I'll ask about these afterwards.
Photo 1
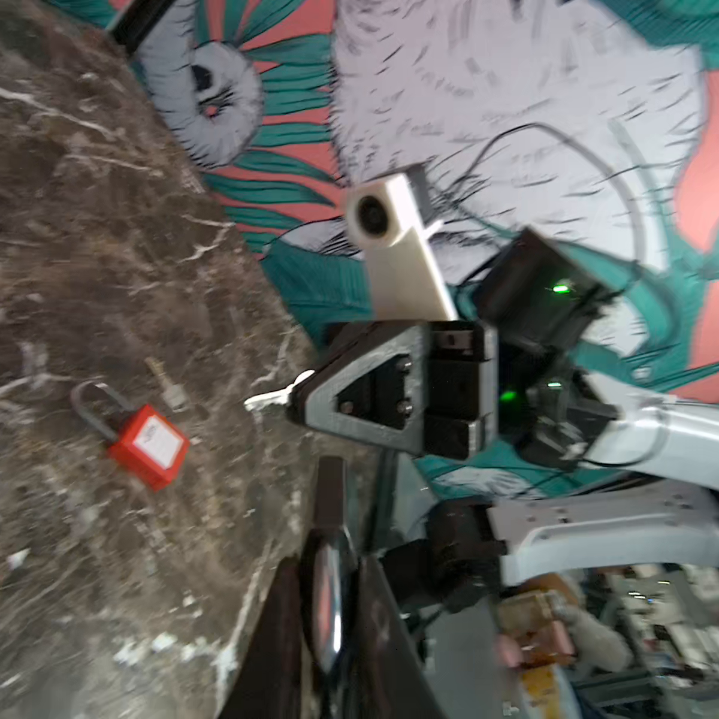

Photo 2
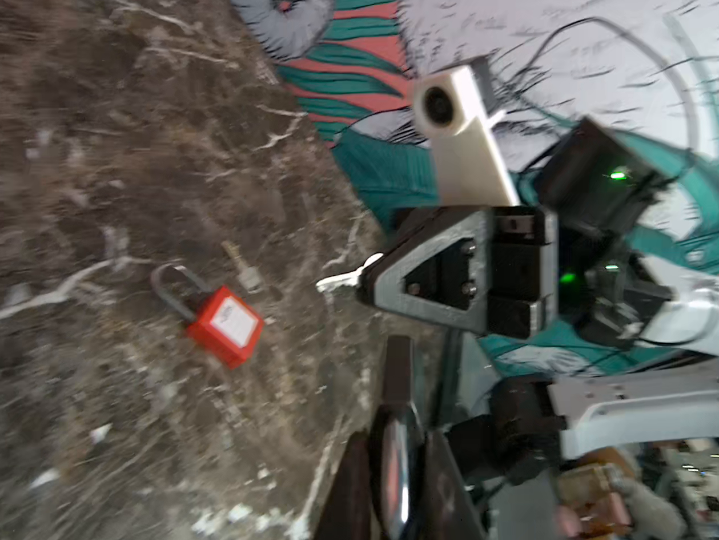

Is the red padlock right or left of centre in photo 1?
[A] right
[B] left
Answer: B
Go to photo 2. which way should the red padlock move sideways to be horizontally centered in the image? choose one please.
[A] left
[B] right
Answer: B
